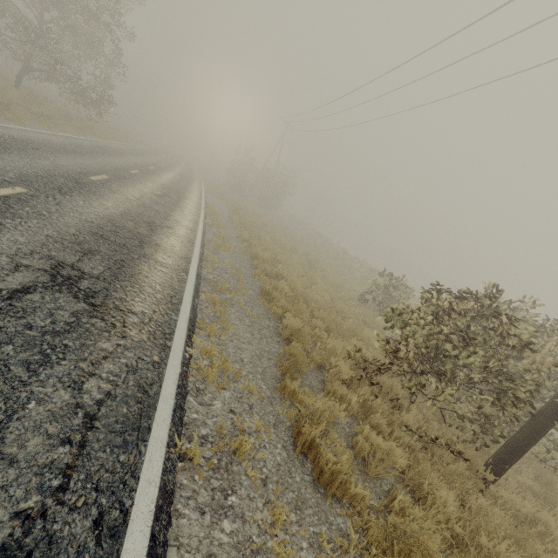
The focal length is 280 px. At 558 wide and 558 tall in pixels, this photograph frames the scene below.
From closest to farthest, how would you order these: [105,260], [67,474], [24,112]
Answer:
[67,474]
[105,260]
[24,112]

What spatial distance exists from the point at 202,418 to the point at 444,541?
3.41m

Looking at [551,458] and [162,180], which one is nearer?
[551,458]

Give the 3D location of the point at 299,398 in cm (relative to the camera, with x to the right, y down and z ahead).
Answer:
(32, 185, 434)

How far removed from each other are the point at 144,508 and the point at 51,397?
1223 mm

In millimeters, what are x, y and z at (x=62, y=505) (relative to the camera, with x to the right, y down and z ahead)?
(-1441, 1505, 1855)

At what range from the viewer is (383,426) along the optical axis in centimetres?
482

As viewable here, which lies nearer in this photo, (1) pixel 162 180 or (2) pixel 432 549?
(2) pixel 432 549

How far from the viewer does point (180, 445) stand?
276 centimetres

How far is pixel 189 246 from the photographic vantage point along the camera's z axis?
8164mm

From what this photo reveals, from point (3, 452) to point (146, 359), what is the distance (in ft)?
4.95

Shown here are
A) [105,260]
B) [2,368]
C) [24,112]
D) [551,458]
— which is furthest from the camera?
[24,112]

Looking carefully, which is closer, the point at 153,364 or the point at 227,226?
the point at 153,364

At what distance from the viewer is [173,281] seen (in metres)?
5.61

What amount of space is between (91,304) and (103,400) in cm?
156

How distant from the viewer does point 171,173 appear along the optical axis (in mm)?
21469

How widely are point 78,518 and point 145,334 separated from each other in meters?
2.15

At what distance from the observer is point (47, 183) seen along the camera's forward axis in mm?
6543

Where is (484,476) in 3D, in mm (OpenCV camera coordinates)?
(3478, 3346, 4727)

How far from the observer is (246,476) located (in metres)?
2.91

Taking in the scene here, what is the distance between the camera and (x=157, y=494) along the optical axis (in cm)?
223

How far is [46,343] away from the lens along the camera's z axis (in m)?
2.83
